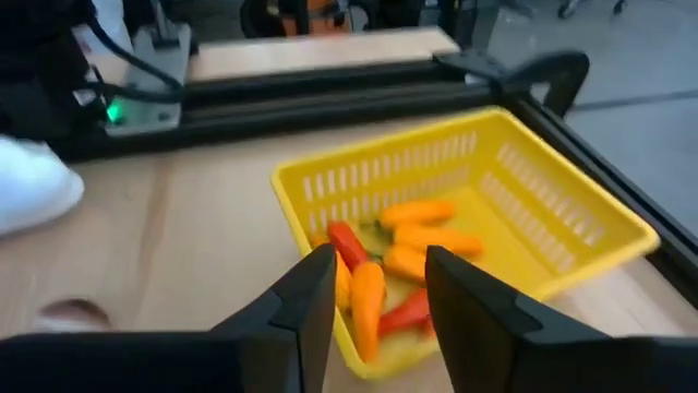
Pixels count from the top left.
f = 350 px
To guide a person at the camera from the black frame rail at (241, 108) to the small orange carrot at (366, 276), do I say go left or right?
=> right
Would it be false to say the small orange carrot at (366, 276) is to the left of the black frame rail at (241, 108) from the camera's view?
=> yes
